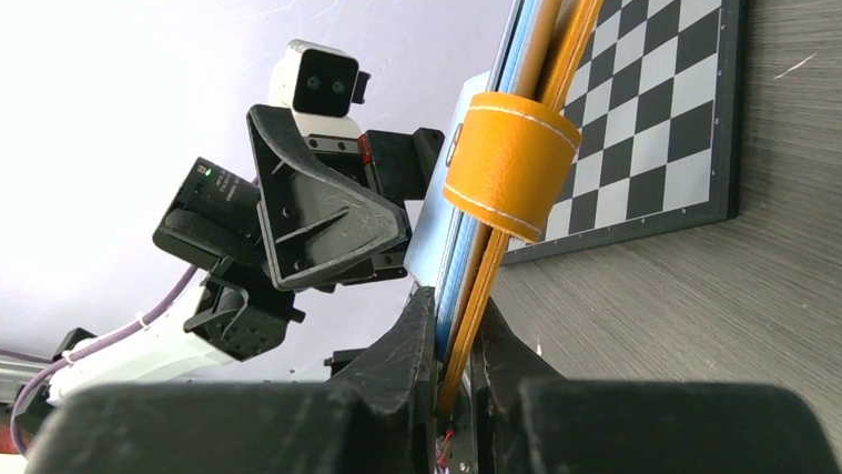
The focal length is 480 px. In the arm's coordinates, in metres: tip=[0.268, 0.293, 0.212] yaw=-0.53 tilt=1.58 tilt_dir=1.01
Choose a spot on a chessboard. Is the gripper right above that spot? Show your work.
Chessboard: at (655, 94)
Going straight down, the gripper lands at: (834, 416)
Offset right in the image ~ 0.005 m (measured in the arm's xy plane; from this camera angle, the point appears left of the landing spot)
Offset up in the image ~ 0.239 m
Image right, in the arm's axes = (cos(yaw), sin(yaw)) = (cos(-0.53), sin(-0.53)) = (0.863, -0.506)
Image up, in the arm's axes = (-sin(yaw), cos(yaw)) = (0.506, 0.863)
Move = offset right * image right + offset up * image up = 0.005 * (0.863, -0.506) + 0.239 * (0.506, 0.863) = (0.125, 0.204) m
Goal = tip + move = (0.268, 0.293) + (0.125, 0.204) = (0.393, 0.497) m
Length of the move = sqrt(0.125**2 + 0.204**2) = 0.239 m
Lined up (within 0.02 m)? 0.239 >= 0.02, so no
